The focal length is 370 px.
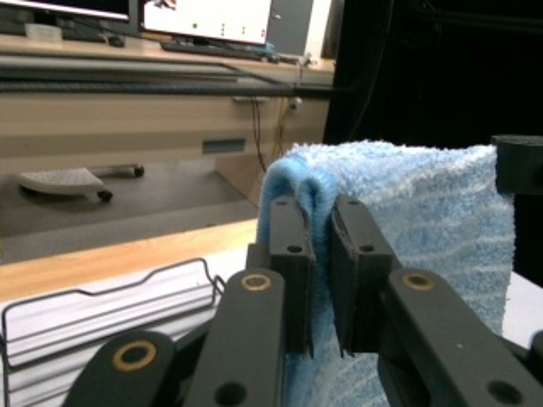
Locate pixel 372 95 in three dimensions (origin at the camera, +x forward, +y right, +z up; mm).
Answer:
(1514, 418, 445)

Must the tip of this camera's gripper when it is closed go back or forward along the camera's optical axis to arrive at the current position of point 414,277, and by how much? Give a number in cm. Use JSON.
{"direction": "back", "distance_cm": 4.3}

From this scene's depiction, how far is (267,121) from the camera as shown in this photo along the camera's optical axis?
1.74 metres

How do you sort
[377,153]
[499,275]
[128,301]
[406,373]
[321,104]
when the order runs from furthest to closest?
[321,104]
[128,301]
[499,275]
[377,153]
[406,373]

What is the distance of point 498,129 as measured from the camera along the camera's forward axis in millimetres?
1260

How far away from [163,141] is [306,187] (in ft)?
4.92

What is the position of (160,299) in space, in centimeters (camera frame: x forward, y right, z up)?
(42.5, -12.8, -11.1)

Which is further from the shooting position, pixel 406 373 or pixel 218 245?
pixel 218 245

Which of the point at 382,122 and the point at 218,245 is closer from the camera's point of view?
the point at 218,245

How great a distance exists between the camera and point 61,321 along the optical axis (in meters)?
0.38

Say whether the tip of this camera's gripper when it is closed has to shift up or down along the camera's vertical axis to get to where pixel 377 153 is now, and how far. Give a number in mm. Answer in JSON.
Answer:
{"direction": "up", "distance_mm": 25}

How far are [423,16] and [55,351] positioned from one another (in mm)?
1528

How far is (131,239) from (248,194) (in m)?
0.71

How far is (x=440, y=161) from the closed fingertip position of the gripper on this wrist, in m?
0.07

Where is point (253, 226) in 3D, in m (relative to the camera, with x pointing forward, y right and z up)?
(0.639, -0.030, -0.040)

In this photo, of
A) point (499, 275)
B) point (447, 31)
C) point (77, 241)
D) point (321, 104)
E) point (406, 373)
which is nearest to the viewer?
point (406, 373)

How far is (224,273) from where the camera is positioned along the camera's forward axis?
48.2cm

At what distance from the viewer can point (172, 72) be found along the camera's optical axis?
1261 millimetres

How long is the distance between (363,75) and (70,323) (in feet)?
4.66

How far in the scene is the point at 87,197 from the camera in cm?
180.9

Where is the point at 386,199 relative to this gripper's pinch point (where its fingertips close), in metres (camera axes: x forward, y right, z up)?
(0.005, 0.026, 0.009)

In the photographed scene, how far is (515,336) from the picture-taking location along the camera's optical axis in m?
0.45

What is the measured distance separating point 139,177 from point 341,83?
4.054 ft

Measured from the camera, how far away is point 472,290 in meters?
0.17

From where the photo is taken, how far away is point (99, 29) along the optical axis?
1.57 meters

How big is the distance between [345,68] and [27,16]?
50.33 inches

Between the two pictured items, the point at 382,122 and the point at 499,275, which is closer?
the point at 499,275
